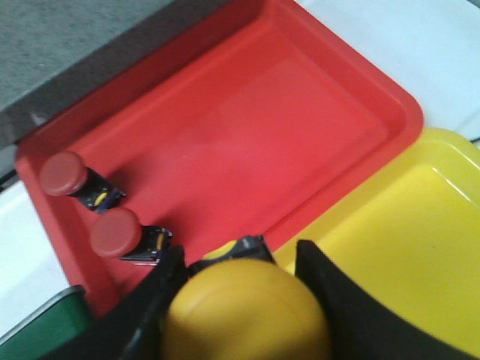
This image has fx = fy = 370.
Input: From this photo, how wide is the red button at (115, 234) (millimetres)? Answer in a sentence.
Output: To fit around the red button at (115, 234), the fingers should spread 38 millimetres.
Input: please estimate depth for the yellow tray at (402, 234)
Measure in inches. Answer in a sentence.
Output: The z-distance from the camera to the yellow tray at (402, 234) is 12.1 inches.
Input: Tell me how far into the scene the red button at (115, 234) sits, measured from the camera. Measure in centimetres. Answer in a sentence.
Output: The red button at (115, 234) is at a depth of 27.6 centimetres.
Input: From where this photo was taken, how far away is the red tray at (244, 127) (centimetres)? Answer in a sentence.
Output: The red tray at (244, 127) appears at a camera distance of 38.0 centimetres.
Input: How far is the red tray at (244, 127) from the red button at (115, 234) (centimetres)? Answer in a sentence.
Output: The estimated distance from the red button at (115, 234) to the red tray at (244, 127) is 17.0 centimetres.
